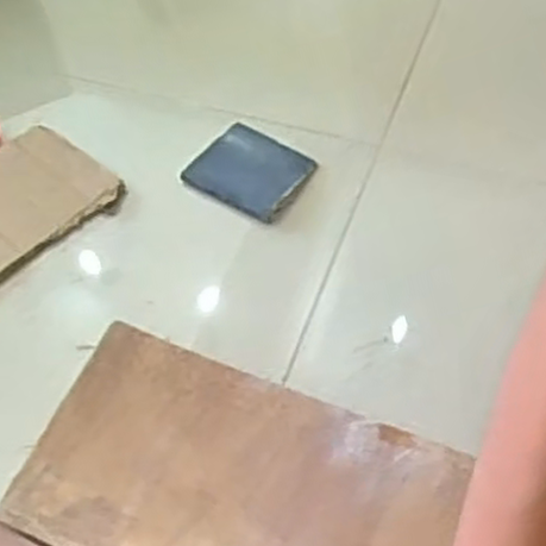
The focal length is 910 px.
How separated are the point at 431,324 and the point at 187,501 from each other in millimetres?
251

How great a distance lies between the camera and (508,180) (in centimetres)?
86.6

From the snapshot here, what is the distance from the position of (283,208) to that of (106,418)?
0.26 m

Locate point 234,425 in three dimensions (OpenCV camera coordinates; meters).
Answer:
(-0.030, 0.120, 0.722)

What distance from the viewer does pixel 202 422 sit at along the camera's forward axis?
2.382 feet

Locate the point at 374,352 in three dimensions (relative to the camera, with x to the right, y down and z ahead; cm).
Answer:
(8.5, 6.7, 76.1)

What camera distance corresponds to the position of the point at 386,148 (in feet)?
2.96

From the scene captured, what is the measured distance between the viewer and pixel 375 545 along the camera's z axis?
664mm

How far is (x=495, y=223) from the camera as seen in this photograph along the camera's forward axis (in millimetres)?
827

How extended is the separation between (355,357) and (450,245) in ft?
0.46

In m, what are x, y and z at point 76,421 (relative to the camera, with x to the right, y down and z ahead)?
(-0.157, 0.119, 0.735)

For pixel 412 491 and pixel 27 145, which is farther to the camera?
pixel 27 145

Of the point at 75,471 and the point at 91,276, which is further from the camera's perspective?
the point at 91,276

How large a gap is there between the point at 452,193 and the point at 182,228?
0.856 feet

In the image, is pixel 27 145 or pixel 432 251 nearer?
pixel 432 251

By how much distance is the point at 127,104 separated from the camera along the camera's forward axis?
1.40 m

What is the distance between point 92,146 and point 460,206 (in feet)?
2.40

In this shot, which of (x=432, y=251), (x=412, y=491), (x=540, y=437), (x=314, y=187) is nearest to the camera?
(x=540, y=437)

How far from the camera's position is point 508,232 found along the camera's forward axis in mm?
819

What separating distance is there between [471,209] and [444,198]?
0.095ft

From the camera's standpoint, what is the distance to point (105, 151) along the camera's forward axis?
1.40 metres

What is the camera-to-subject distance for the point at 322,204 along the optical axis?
888 millimetres

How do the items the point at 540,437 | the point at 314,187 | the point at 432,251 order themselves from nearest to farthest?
1. the point at 540,437
2. the point at 432,251
3. the point at 314,187
